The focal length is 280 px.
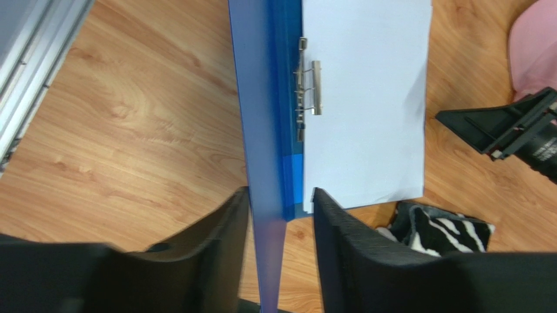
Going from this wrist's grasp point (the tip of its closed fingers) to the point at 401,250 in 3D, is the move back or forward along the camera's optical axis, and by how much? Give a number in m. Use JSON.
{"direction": "back", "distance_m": 0.077}

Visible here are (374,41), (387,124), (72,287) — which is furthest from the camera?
(387,124)

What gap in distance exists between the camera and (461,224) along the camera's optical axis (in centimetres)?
49.8

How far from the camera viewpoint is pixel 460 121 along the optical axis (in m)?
0.379

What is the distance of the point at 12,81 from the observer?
0.299m

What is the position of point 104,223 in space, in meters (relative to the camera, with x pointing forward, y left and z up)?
(0.323, 0.206, -0.074)

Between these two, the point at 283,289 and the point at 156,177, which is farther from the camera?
the point at 283,289

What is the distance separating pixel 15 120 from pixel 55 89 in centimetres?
5.8

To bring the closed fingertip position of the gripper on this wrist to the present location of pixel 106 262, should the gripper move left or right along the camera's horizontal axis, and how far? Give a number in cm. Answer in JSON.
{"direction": "left", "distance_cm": 2.0}

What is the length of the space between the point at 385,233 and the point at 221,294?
41.6 centimetres

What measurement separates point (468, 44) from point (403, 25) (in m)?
0.142

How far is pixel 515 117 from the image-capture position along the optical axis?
34.3 cm

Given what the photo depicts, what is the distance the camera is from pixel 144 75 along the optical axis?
1.034 feet

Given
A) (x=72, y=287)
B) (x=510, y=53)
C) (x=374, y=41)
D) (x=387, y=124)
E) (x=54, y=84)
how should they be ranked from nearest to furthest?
(x=72, y=287) < (x=54, y=84) < (x=374, y=41) < (x=387, y=124) < (x=510, y=53)

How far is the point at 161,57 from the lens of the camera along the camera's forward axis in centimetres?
31.8

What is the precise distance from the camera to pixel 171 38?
0.319m

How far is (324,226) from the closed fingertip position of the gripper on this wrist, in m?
0.050

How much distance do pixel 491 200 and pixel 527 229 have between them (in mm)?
150

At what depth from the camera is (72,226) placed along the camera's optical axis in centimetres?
31.2

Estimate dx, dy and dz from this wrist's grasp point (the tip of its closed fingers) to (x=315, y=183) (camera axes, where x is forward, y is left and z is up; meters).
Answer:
(0.260, -0.049, -0.016)

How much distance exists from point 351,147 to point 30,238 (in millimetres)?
406

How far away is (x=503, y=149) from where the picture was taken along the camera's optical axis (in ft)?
1.194

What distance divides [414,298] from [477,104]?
0.578 metres

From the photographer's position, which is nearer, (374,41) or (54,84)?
(54,84)

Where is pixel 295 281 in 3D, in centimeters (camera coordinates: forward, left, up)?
(42.4, -1.9, -18.4)

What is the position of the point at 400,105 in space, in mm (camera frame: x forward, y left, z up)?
(442, -186, 85)

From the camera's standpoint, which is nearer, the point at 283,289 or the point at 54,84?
the point at 54,84
